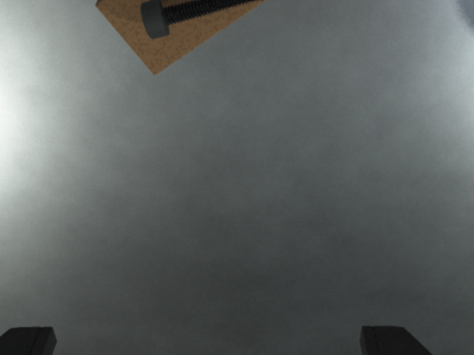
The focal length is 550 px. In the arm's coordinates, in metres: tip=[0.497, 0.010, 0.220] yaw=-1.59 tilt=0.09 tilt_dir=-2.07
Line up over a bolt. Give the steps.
Bolt: at (180, 12)
Spot straight below the gripper: (204, 33)
Error right in the picture ≈ -0.009 m
Error up in the picture ≈ 0.013 m
Picture right, in the arm's axes = (cos(yaw), sin(yaw)) = (cos(-1.59), sin(-1.59)) = (-0.019, -1.000)
Picture up, in the arm's axes = (-sin(yaw), cos(yaw)) = (1.000, -0.019)
Move = error right · picture right + error up · picture up = -0.009 · (-0.019, -1.000) + 0.013 · (1.000, -0.019) = (0.013, 0.009) m
Target = tip + move = (0.497, 0.010) + (0.013, 0.009) = (0.510, 0.019) m
Distance to move = √(0.013² + 0.009²) = 0.016 m
Lined up before moving (within 0.02 m)? 0.016 < 0.02, so yes
